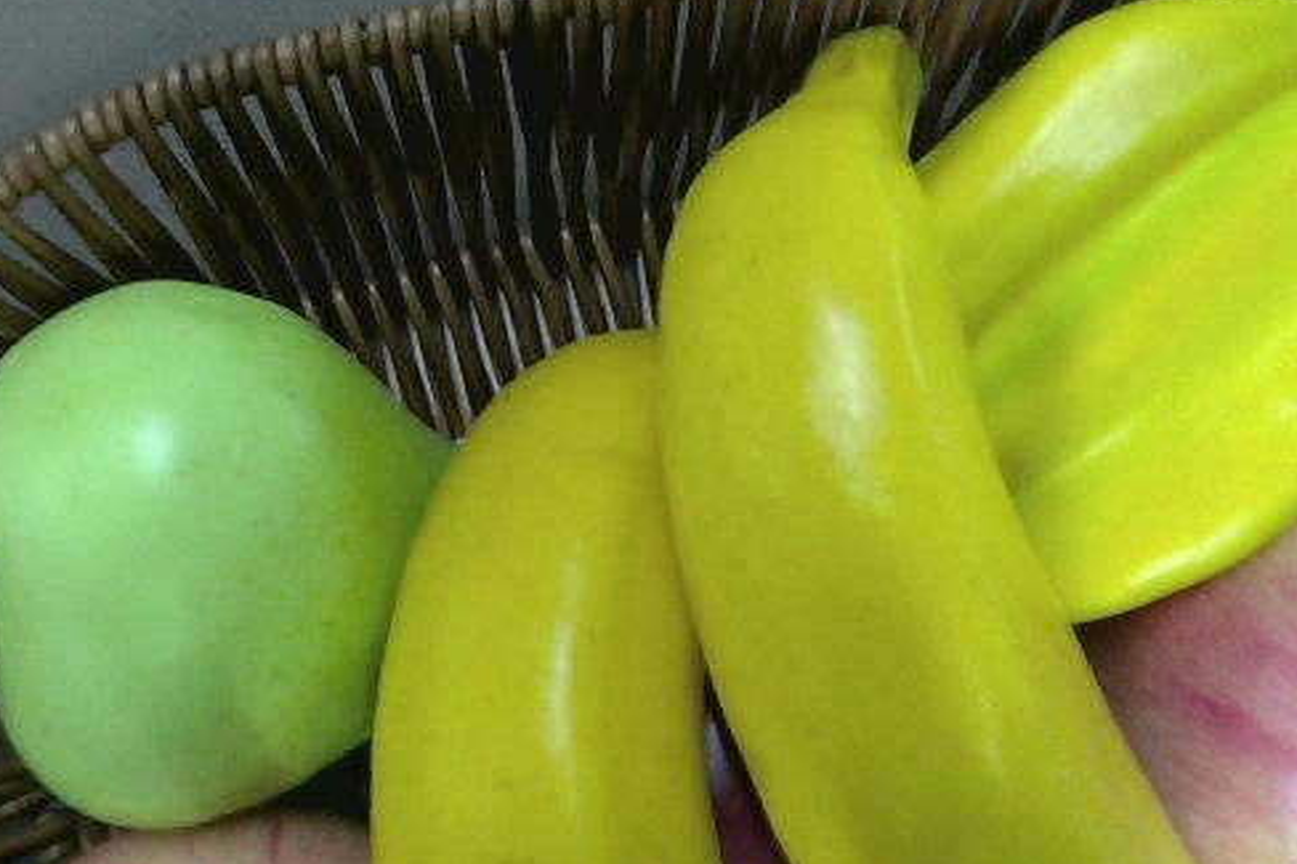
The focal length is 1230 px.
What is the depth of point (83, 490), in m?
0.152
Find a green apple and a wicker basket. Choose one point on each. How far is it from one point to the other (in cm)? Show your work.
Green apple: at (200, 487), depth ≈ 15.0 cm
Wicker basket: at (447, 176), depth ≈ 20.1 cm
Gap across the image ≈ 5.5 cm
Depth gap = 20.1 - 15.0 = 5.1 cm
Straight-line distance = sqrt(gap across the image^2 + depth gap^2) = sqrt(5.5^2 + 5.1^2) = 7.5 cm
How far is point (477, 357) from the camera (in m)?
0.216
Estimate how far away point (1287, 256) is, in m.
0.144
